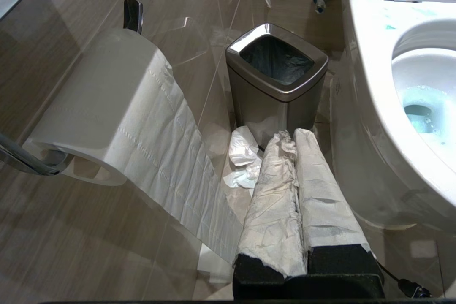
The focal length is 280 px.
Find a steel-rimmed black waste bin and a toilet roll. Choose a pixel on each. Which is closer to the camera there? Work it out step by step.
Steel-rimmed black waste bin: at (277, 85), depth: about 61.5 cm
Toilet roll: at (99, 109), depth: about 17.6 cm
Comparison: 17.6 < 61.5
Closer: toilet roll
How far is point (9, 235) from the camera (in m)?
0.208
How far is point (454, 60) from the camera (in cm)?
58.3
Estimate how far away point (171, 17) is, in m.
0.411
